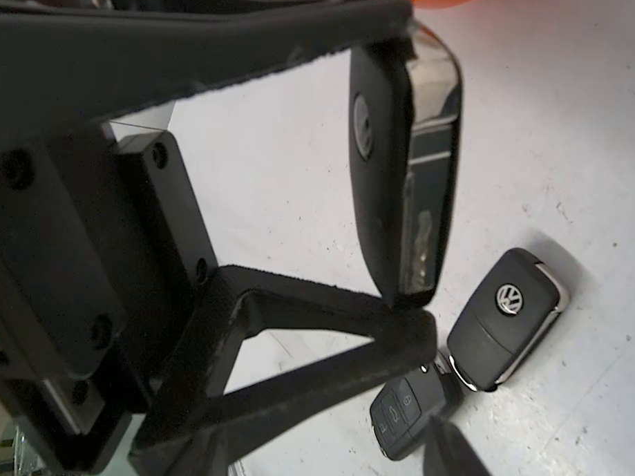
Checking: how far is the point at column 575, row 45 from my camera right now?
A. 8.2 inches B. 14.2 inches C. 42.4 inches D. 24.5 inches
A
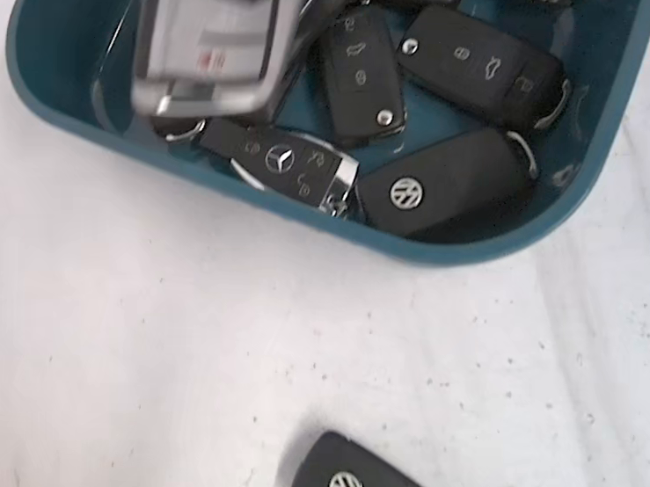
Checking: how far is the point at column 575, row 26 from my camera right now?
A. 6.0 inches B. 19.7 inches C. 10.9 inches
C
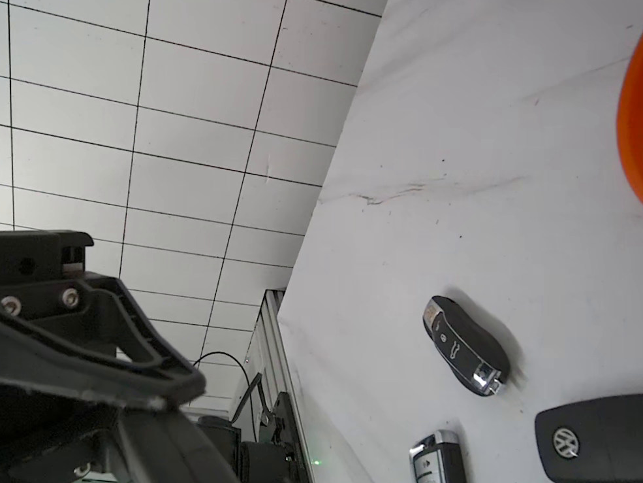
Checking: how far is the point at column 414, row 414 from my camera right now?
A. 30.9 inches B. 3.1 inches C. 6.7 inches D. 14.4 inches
D
